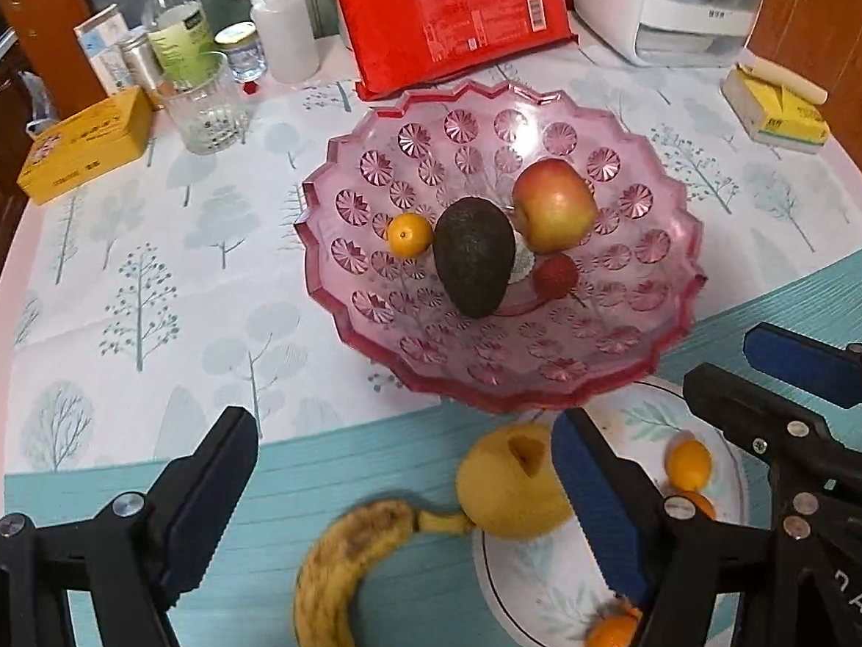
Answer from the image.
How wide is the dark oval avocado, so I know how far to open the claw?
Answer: approximately 5.3 cm
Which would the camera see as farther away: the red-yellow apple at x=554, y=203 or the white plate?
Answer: the red-yellow apple
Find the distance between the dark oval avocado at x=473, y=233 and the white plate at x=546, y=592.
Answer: approximately 23.4 cm
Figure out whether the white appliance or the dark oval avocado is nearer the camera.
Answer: the dark oval avocado
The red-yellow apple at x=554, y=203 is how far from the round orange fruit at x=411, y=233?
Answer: approximately 10.1 cm
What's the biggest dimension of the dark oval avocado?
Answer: approximately 8.2 cm
